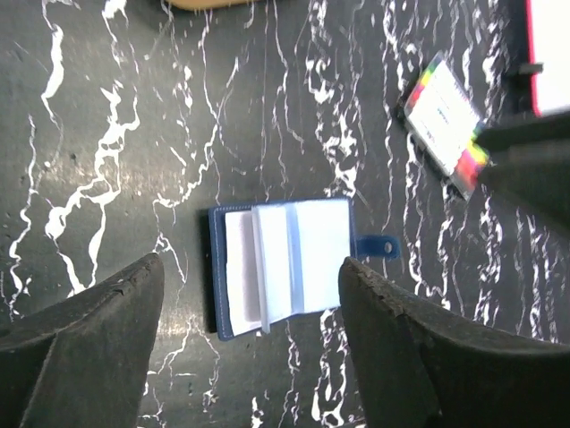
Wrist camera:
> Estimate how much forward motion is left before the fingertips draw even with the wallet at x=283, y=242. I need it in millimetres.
109 millimetres.
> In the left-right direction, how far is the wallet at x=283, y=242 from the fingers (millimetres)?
25 millimetres right.
